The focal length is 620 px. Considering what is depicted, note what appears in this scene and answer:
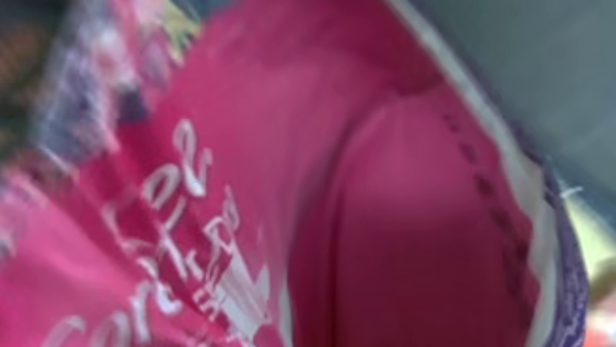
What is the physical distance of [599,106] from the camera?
0.22 metres

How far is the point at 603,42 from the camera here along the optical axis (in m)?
0.21

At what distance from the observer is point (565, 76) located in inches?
8.60

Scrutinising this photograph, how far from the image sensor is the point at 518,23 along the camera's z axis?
8.59 inches

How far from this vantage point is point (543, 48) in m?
0.22

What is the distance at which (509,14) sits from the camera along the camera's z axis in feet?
0.72
